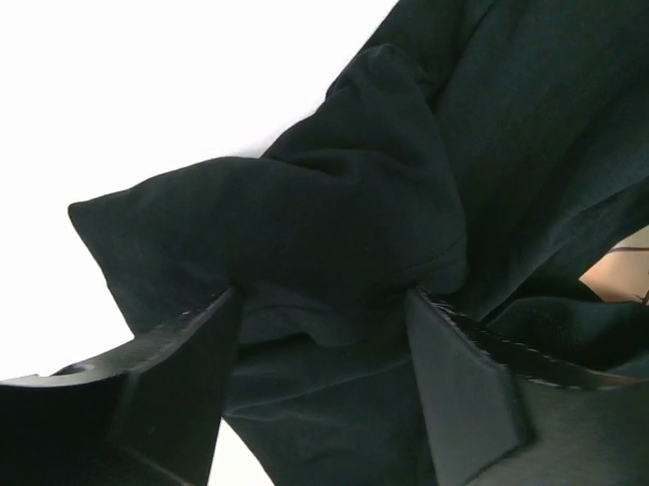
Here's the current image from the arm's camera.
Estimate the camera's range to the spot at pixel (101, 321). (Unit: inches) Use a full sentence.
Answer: Along the camera's viewing axis, the spot at pixel (101, 321) is 9.5 in out.
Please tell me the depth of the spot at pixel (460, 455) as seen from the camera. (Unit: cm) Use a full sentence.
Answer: The distance between the lens and the spot at pixel (460, 455) is 8.9 cm.
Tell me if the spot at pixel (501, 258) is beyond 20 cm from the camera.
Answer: no
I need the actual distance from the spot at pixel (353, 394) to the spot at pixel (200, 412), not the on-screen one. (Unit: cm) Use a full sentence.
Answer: The spot at pixel (353, 394) and the spot at pixel (200, 412) are 10.2 cm apart.
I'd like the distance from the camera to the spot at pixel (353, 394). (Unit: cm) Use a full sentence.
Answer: Relative to the camera, the spot at pixel (353, 394) sits at a depth of 18.9 cm.
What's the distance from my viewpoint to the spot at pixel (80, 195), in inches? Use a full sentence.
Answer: The spot at pixel (80, 195) appears at a camera distance of 8.1 in.
